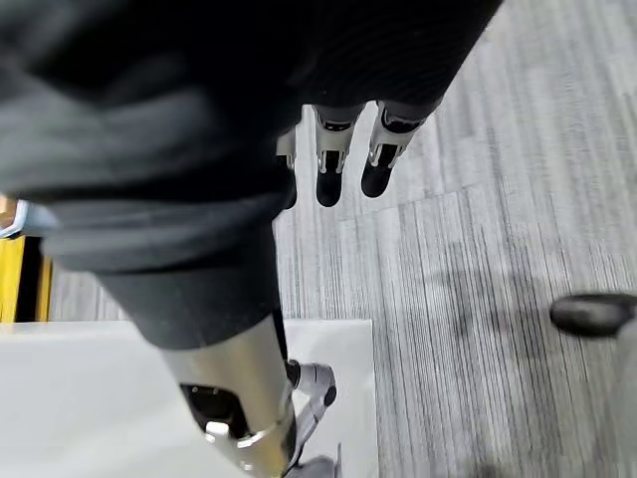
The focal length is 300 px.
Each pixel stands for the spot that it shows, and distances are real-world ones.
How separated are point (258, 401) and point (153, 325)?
1.37 inches

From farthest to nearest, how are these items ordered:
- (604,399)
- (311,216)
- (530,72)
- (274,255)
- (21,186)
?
(311,216) → (530,72) → (604,399) → (274,255) → (21,186)

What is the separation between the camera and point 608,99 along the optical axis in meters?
0.46

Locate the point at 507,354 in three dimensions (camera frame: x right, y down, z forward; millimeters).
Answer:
(324, 168, 489)

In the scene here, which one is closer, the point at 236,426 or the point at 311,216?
the point at 236,426

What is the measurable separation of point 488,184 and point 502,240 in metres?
0.10

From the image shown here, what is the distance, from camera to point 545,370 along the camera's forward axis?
45.7 centimetres

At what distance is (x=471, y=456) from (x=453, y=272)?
31.0 centimetres

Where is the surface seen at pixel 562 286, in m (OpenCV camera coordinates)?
(0.393, 0.054, 0.460)

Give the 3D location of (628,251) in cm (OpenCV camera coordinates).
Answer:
(46.0, 0.0, 42.2)

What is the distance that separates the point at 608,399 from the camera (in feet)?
1.35

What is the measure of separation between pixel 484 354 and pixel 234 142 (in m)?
0.58

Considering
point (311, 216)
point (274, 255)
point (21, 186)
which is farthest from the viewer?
point (311, 216)

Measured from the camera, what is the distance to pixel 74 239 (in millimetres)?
52

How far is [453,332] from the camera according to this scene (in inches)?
21.08

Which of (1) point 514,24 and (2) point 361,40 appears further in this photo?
(1) point 514,24

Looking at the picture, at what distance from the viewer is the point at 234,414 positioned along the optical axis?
7.7 cm

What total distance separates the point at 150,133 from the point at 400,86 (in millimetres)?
56

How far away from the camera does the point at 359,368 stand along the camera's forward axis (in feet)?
1.83

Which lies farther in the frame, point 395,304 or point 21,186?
point 395,304

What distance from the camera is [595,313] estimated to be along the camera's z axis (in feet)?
1.38

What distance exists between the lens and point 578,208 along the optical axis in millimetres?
462

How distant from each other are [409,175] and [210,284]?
0.62 metres
